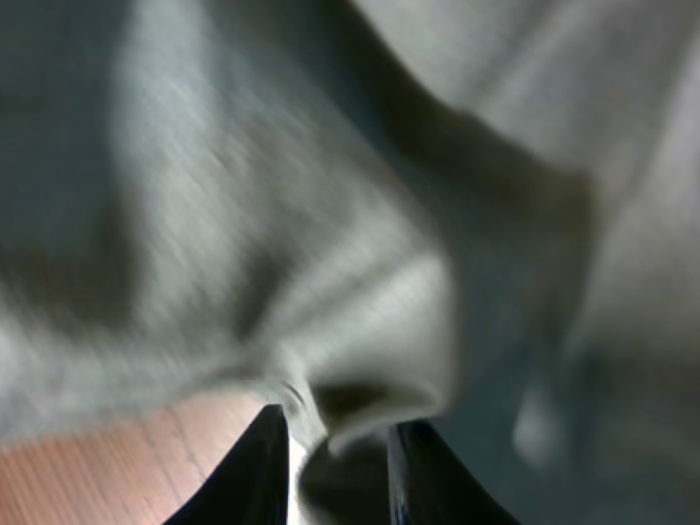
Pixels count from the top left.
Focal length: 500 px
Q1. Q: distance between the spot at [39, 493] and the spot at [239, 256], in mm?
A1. 133 mm.

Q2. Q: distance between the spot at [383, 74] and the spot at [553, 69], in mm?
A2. 37 mm.

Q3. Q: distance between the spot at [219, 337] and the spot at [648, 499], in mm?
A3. 105 mm.

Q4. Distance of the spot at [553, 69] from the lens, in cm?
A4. 10.3 cm.

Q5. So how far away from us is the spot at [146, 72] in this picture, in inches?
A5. 5.5 in.

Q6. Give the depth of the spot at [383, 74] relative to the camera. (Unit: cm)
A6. 11.7 cm.

